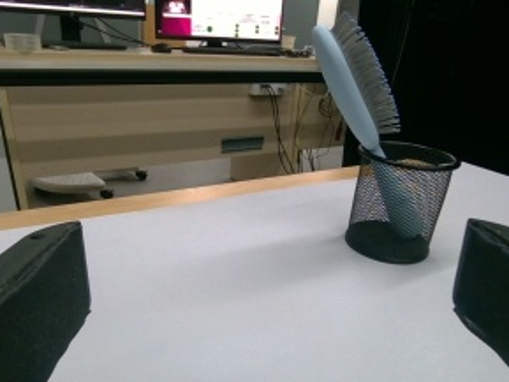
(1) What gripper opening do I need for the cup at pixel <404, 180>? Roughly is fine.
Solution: 76 mm wide.
